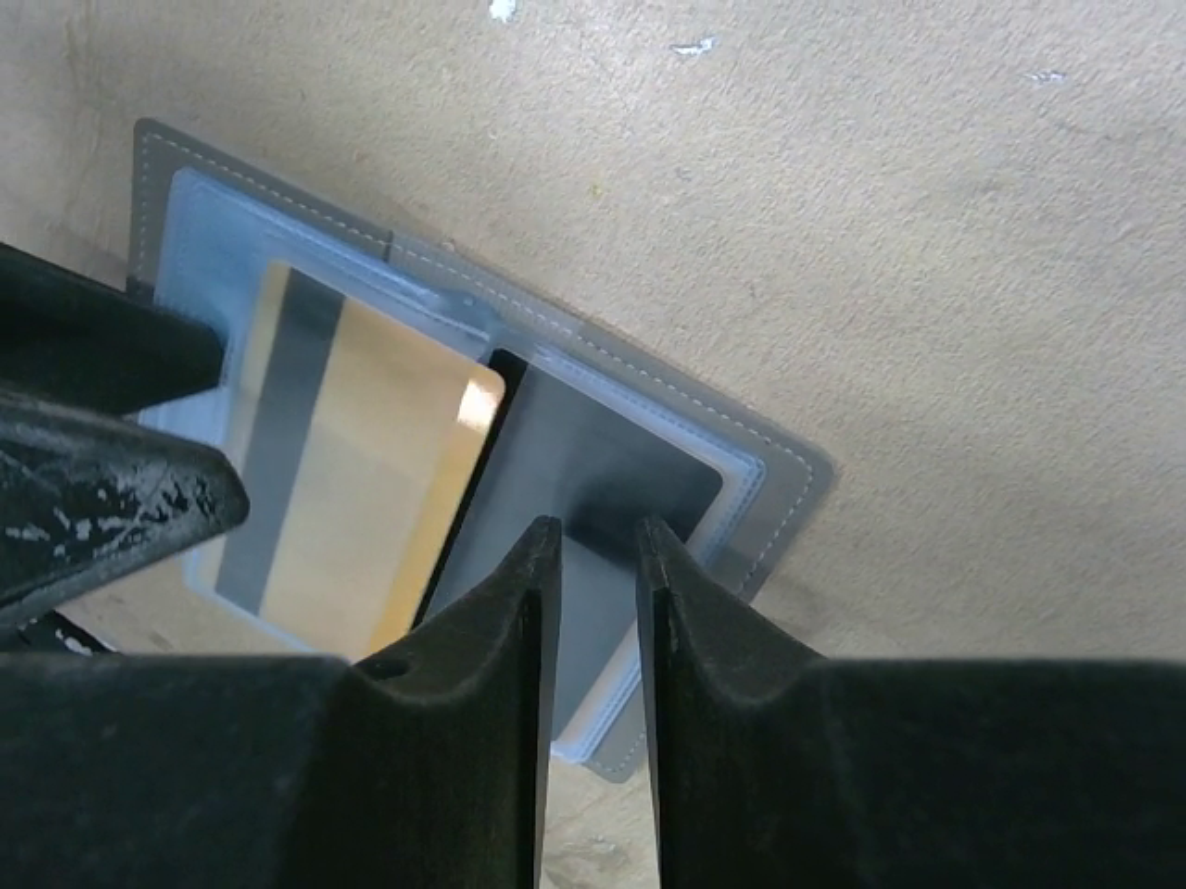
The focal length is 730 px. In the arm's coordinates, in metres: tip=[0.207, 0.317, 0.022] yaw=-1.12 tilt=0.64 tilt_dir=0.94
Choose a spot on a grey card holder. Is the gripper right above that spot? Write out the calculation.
Grey card holder: at (612, 439)
Spot straight below the gripper: (612, 515)
Offset right in the image ~ 0.001 m
Offset up in the image ~ 0.017 m
Image right, in the arm's axes = (cos(yaw), sin(yaw)) = (cos(-1.12), sin(-1.12)) = (0.436, -0.900)
Image up, in the arm's axes = (-sin(yaw), cos(yaw)) = (0.900, 0.436)
Move = offset right * image right + offset up * image up = 0.001 * (0.436, -0.900) + 0.017 * (0.900, 0.436) = (0.016, 0.007) m
New position = tip + move = (0.207, 0.317) + (0.016, 0.007) = (0.223, 0.324) m
Distance to move = sqrt(0.016**2 + 0.007**2) = 0.017 m
Lined up (within 0.02 m)? 0.017 < 0.02, so yes
